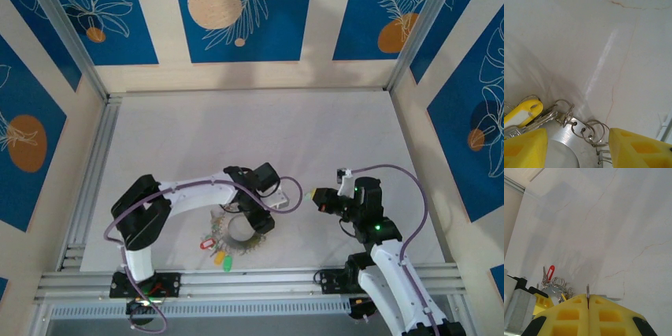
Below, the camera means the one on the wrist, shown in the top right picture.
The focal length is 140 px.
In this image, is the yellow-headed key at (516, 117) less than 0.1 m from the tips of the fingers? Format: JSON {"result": true}
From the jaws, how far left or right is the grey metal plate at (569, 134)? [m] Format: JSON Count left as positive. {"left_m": 0.008}
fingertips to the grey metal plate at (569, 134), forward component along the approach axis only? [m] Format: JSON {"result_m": 0.032}
